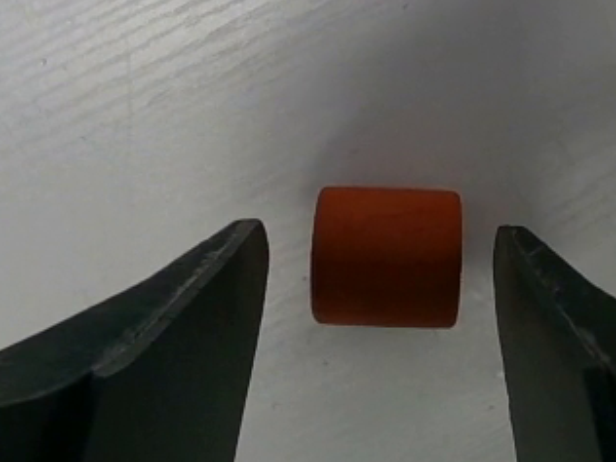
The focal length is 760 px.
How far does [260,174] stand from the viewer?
0.570ft

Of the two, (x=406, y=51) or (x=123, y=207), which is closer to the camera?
(x=406, y=51)

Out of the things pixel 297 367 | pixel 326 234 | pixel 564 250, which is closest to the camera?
pixel 326 234

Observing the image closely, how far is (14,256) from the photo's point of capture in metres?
0.19

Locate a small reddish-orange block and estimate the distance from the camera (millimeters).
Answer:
(386, 254), 149 millimeters

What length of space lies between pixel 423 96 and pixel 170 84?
55 mm

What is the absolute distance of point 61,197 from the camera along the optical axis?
18.2cm

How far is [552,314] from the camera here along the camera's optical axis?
94 millimetres

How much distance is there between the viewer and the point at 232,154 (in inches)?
6.81

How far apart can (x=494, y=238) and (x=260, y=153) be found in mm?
57

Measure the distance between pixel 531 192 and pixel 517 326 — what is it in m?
0.06

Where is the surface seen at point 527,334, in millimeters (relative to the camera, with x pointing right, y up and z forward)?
(32, -15, 109)

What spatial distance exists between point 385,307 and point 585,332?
0.07 m

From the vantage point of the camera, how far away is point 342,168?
0.561 feet

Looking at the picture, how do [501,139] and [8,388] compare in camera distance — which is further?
[501,139]

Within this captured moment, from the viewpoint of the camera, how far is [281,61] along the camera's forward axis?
163mm

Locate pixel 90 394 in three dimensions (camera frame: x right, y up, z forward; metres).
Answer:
(-0.020, -0.015, 0.076)

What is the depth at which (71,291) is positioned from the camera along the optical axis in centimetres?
19.1
